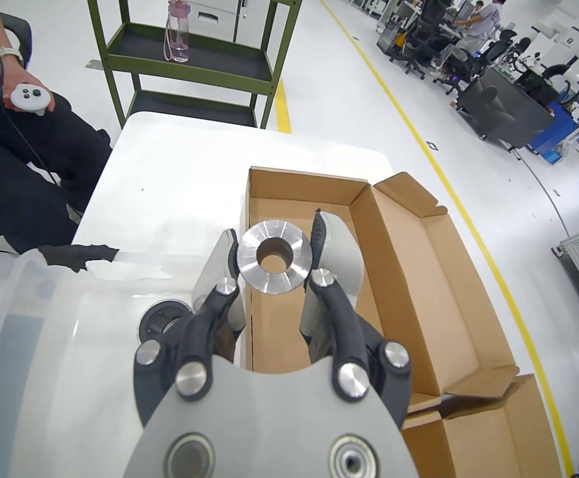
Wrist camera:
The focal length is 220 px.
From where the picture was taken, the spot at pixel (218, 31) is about 132 centimetres away.
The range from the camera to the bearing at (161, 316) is 21 centimetres.
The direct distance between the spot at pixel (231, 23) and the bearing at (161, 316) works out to 176 centimetres.
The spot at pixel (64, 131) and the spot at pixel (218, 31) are 136 centimetres apart.
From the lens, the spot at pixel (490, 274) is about 130 centimetres away.
